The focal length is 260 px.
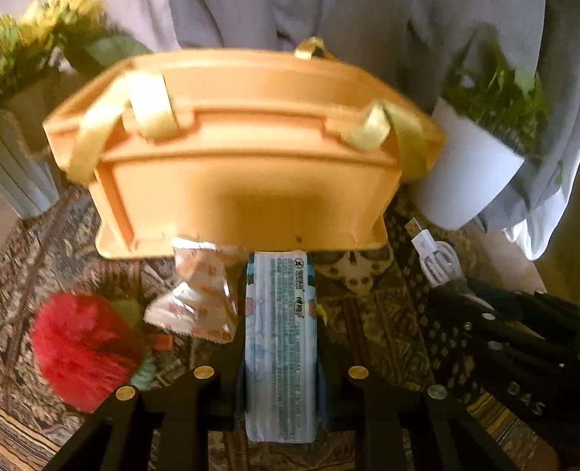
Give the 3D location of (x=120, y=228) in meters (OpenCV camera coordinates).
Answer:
(-0.135, -0.008, 0.179)

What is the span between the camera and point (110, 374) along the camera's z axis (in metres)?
0.108

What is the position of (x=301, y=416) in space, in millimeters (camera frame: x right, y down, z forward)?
(5, 61, 74)

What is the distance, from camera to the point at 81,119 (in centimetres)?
10.4

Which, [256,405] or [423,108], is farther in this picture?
[423,108]

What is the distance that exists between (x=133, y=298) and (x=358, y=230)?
0.711 feet

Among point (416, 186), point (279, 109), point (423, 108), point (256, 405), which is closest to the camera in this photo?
point (256, 405)

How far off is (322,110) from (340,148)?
0.032 metres

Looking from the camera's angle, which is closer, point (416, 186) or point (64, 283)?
point (64, 283)

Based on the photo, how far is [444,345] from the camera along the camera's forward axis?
210mm

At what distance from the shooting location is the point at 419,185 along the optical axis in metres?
0.328

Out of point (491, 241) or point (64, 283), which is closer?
point (64, 283)

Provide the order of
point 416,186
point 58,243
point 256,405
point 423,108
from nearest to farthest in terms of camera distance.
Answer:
1. point 256,405
2. point 58,243
3. point 416,186
4. point 423,108

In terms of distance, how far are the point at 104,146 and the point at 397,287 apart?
0.895ft

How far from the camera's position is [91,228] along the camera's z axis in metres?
0.223

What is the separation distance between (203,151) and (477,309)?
18.3 centimetres

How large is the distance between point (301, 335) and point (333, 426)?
1.33 inches

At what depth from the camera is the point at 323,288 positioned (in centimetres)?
23.1

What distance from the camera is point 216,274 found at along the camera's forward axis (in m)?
0.189

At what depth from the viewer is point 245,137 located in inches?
5.99

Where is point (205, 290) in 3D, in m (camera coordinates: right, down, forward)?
(-0.060, 0.039, 0.178)

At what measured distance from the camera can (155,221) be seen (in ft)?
0.656

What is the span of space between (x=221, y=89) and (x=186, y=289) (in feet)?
0.755
